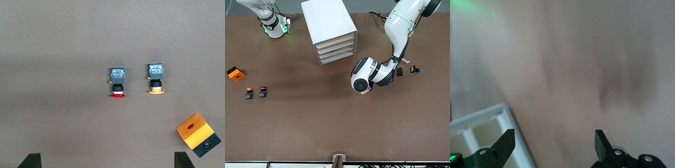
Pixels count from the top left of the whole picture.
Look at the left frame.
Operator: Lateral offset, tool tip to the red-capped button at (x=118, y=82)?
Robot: 0.4 cm right
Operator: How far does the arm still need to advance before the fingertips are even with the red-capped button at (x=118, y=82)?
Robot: 41.2 cm
